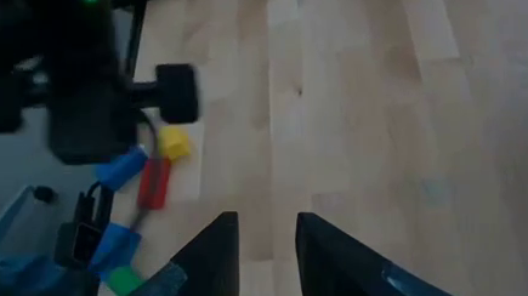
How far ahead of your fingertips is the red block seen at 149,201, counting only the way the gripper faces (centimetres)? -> 32 centimetres
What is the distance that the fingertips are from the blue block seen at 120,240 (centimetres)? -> 35 centimetres
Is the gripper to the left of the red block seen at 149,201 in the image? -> no
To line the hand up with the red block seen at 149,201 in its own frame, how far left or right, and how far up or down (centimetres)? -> 11 centimetres left; 15 centimetres down
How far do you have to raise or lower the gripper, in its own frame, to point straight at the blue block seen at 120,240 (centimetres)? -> 18 centimetres down
